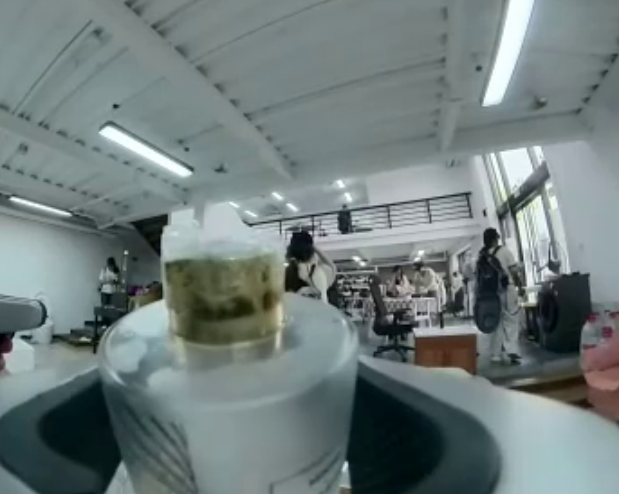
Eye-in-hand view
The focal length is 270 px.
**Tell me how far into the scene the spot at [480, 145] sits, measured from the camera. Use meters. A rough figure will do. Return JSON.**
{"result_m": 3.02}

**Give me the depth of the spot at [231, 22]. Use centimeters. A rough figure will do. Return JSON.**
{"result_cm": 142}

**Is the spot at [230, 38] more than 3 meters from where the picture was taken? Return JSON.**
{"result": false}

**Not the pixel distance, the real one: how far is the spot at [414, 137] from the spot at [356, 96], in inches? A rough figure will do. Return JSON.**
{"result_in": 46}

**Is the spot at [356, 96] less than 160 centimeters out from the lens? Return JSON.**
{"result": false}

